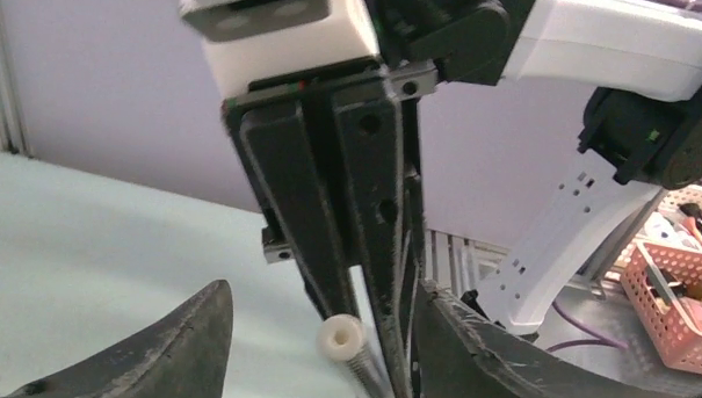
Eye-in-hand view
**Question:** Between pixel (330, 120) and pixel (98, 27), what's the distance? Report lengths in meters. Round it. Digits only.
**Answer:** 0.70

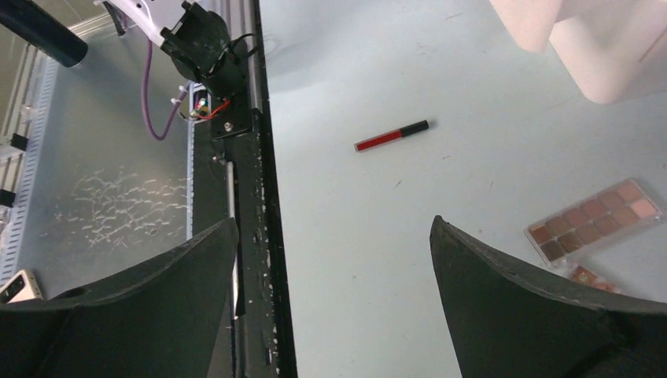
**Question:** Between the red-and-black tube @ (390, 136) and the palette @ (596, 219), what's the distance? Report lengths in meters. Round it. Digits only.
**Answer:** 0.26

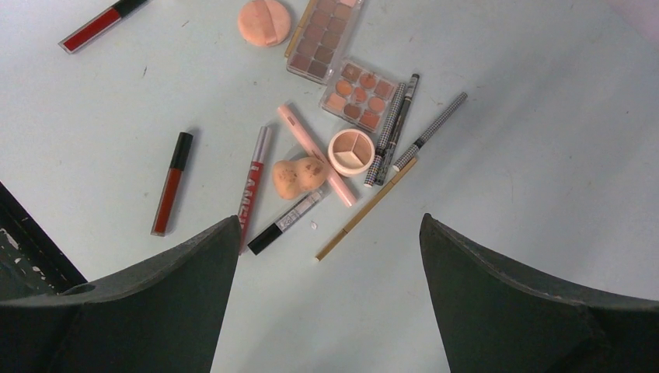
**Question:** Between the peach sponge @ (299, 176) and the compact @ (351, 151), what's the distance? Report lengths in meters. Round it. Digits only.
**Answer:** 0.07

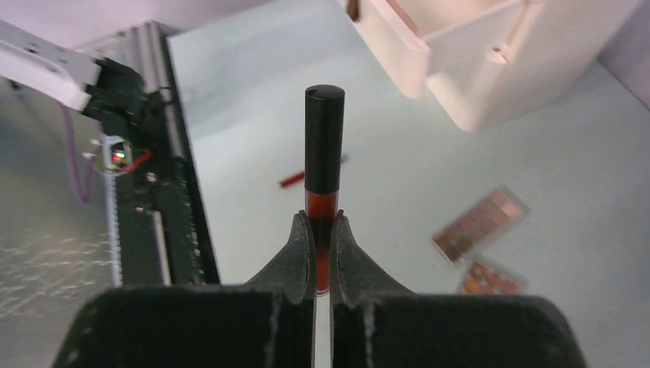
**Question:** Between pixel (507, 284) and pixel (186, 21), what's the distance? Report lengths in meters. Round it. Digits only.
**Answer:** 0.81

